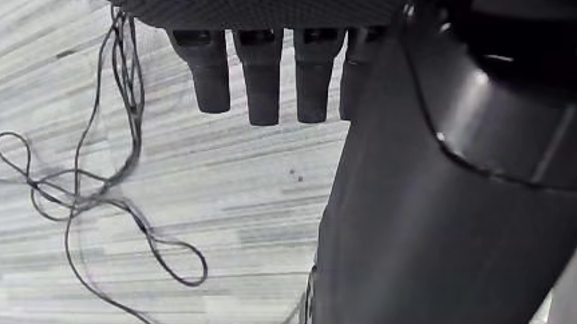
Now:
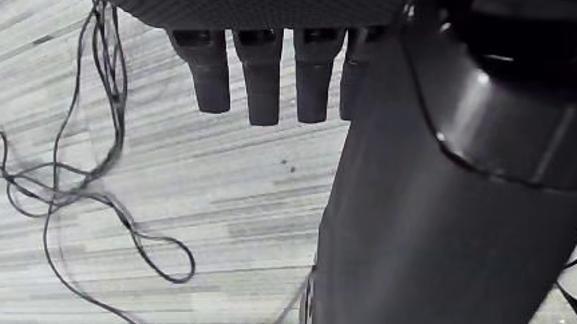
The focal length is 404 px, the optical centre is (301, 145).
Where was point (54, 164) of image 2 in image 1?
[75, 170]
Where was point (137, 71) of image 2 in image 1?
[153, 84]
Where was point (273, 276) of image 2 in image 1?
[281, 281]
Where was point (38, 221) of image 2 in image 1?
[60, 224]
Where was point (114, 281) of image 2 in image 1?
[131, 283]
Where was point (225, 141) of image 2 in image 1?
[236, 151]
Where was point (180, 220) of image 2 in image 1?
[193, 225]
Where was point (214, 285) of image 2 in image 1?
[225, 289]
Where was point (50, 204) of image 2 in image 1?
[71, 208]
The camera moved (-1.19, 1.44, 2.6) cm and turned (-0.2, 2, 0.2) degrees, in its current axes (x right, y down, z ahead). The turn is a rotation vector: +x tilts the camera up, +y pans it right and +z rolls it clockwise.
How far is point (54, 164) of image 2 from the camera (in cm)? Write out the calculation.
Match in image 1: (75, 170)
Lens distortion: small
Without the rotation = (75, 170) rotated by (0.2, -2, -0.2) degrees = (56, 170)
Disparity in y = 170 - 164 = 6 px, too small to triangulate
Estimated depth ≈ 82.6 cm
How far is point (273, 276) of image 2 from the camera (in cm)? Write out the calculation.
Match in image 1: (281, 281)
Lens distortion: small
Without the rotation = (281, 281) rotated by (0.2, -2, -0.2) degrees = (267, 280)
Disparity in x = 267 - 273 = -6 px, too small to triangulate
Estimated depth ≈ 64.2 cm
